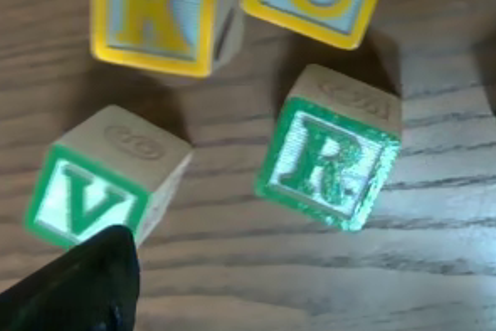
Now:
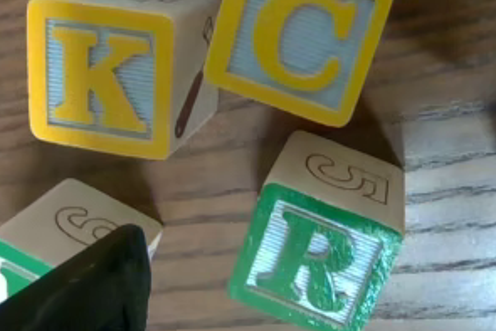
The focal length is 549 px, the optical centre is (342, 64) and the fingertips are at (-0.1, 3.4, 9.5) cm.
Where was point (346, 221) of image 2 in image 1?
[354, 129]
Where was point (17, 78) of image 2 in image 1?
[65, 16]
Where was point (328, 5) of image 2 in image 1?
out of view
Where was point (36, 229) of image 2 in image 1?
[89, 140]
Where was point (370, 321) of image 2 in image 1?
[369, 226]
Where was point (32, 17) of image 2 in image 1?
out of view
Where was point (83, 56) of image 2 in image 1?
out of view
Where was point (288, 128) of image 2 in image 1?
[303, 62]
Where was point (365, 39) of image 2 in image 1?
out of view
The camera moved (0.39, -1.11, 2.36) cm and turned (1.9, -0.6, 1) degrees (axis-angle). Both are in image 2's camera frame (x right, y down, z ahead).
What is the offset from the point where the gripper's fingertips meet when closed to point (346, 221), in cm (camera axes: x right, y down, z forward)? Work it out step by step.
Match in image 1: (354, 129)
Lens distortion: small
Corrected for the turn = (354, 129) rotated by (-1.9, 0.6, -1) degrees = (361, 147)
Disparity in y = 147 - 221 = -74 px
Pixels from centre = 147 - 64 = 83 px
Depth = (focal length * move down - pixels from centre * move ahead) / disparity = (549 * (-1.11) - 83 * 2.36) / (-74) = (-609.39 - 195.88) / (-74) = -805.27 / (-74) = 10.9 cm
Right of the camera = (x - centre x) * depth / focal length = (346 - 342) * 10.9 / 549 = 0.1 cm
Down from the camera = (y - centre y) * depth / focal length = (221 - 64) * 10.9 / 549 = 3.1 cm
From the fingertips = (right, down, depth) - fingertips = (0.1, 3.1, 10.9) - (-0.1, 3.4, 9.5) = (0.2, -0.3, 1.4) cm
Would the fingertips close on that exact spot? maybe
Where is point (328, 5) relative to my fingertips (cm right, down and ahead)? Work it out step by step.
Match in image 1: out of view, so can't triangulate
Depth ~ 9.8 cm
Right of the camera = (x - centre x) * depth / focal length = (328 - 342) * 9.8 / 549 = -0.2 cm
Down from the camera = (y - centre y) * depth / focal length = (5 - 64) * 9.8 / 549 = -1.1 cm
From the fingertips = (right, down, depth) - fingertips = (-0.2, -1.1, 9.8) - (-0.1, 3.4, 9.5) = (-0.1, -4.5, 0.3) cm
Would the fingertips close on that exact spot? no
